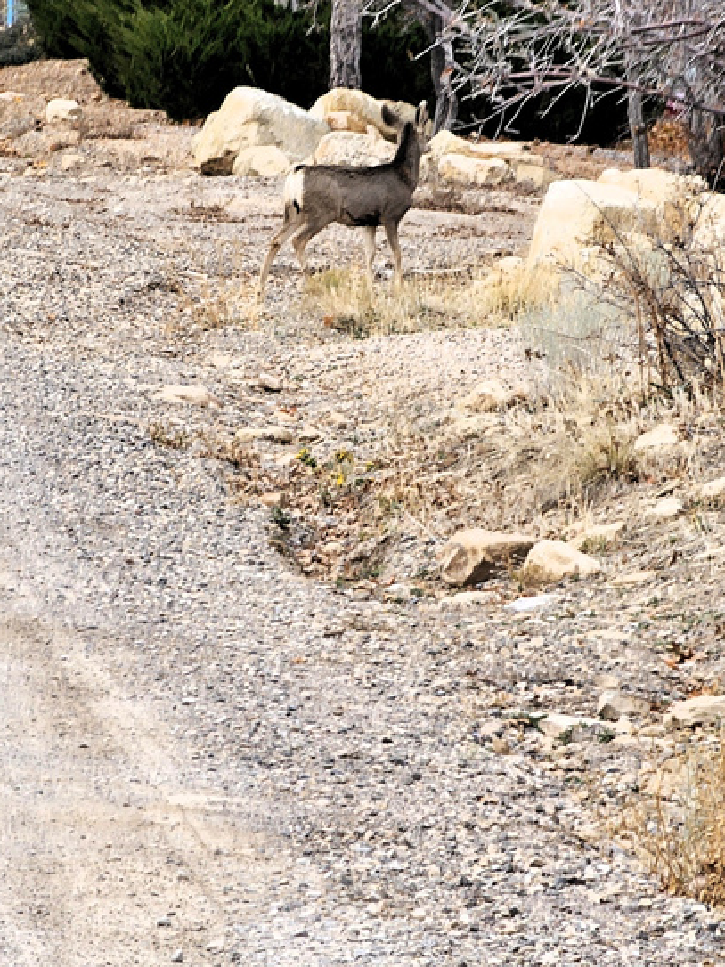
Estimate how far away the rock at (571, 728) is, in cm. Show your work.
Edges: (537, 724), (603, 733)
Actual span ≈ 15.9 cm
Span in the image = √((603 − 537)² + (733 − 724)²) = 67 px
Focal length ≈ 12080 px
Depth = focal length × actual span ÷ span in the image = 12080 × 15.9 ÷ 67 = 2866.7 cm
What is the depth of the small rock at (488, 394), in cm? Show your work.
Edges: (457, 403), (527, 393)
Actual span ≈ 29.5 cm
Span in the image = √((527 − 457)² + (403 − 393)²) = 71 px
Depth = focal length × actual span ÷ span in the image = 12080 × 29.5 ÷ 71 = 5019.2 cm
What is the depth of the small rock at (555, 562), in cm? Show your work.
Edges: (520, 576), (600, 563)
Actual span ≈ 24.5 cm
Span in the image = √((600 − 520)² + (576 − 563)²) = 81 px
Depth = focal length × actual span ÷ span in the image = 12080 × 24.5 ÷ 81 = 3653.8 cm
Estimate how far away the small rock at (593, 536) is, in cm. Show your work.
Edges: (568, 536), (623, 536)
Actual span ≈ 17.0 cm
Span in the image = 623 − 568 = 55 px
Depth = focal length × actual span ÷ span in the image = 12080 × 17.0 ÷ 55 = 3733.8 cm
